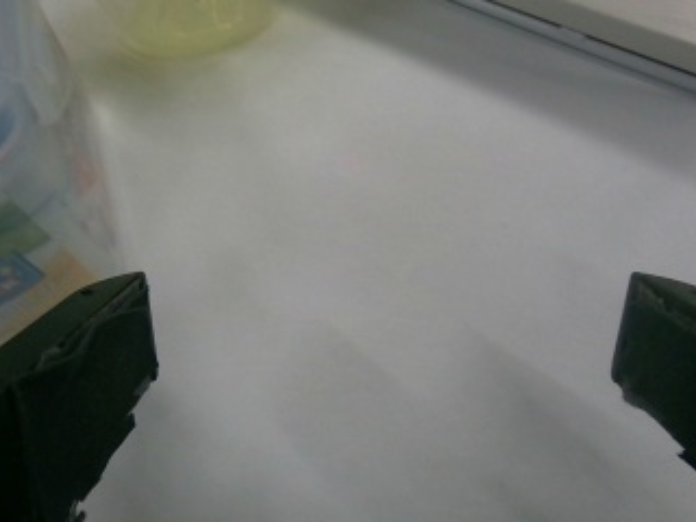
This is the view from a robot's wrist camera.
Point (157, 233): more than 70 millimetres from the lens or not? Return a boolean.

True

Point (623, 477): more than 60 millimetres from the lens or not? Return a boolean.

True

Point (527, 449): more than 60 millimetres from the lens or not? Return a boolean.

True

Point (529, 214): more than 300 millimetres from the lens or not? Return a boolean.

False

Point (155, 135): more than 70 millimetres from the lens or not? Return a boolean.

True

